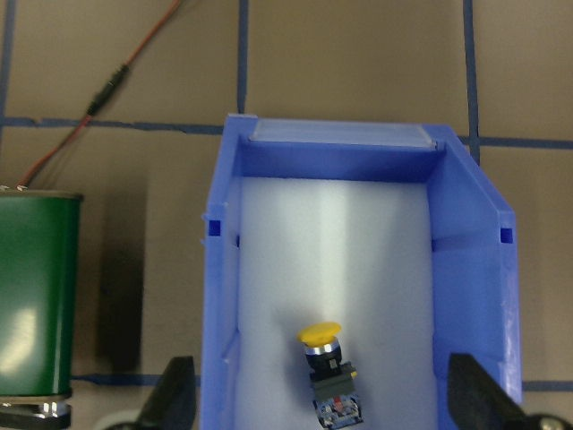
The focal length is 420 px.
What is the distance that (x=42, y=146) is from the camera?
16.07 inches

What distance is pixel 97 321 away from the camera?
38.6 centimetres

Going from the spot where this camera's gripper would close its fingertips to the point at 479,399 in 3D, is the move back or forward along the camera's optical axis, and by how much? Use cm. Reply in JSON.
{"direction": "back", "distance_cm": 3.9}

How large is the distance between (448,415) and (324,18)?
39.8cm

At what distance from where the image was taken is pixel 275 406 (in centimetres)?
35.5

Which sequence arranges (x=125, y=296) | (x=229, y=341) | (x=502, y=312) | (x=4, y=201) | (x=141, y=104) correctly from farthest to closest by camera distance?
(x=141, y=104), (x=125, y=296), (x=4, y=201), (x=229, y=341), (x=502, y=312)

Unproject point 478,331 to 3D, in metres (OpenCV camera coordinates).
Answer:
(0.136, 0.084, 0.298)

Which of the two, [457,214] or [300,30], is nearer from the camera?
[457,214]

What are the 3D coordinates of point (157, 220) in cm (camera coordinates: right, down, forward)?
(-12.7, 0.6, 40.3)

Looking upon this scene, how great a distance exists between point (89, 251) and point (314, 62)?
29.2 centimetres

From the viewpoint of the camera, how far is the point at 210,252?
0.860 ft

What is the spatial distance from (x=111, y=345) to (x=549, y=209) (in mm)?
448

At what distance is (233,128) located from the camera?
352 millimetres

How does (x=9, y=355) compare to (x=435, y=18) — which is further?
(x=435, y=18)

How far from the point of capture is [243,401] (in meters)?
0.354

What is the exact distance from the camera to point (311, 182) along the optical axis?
1.264 feet

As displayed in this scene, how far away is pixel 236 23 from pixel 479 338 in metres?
0.370

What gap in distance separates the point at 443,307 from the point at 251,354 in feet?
0.556

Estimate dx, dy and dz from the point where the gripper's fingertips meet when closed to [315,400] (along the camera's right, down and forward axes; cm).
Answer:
(1.0, 8.9, 16.8)

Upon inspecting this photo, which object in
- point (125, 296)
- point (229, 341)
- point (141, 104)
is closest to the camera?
point (229, 341)

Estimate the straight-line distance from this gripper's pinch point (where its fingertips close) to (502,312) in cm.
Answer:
16.9

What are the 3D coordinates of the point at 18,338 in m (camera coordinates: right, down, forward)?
(-0.205, 0.093, 0.314)

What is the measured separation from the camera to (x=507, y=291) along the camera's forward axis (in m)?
0.270

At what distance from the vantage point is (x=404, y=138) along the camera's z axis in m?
0.362

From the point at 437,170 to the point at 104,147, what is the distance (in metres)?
0.317

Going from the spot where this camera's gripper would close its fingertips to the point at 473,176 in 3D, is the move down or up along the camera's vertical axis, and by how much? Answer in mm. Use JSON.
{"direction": "up", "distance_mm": 86}

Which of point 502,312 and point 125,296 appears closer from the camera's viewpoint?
point 502,312
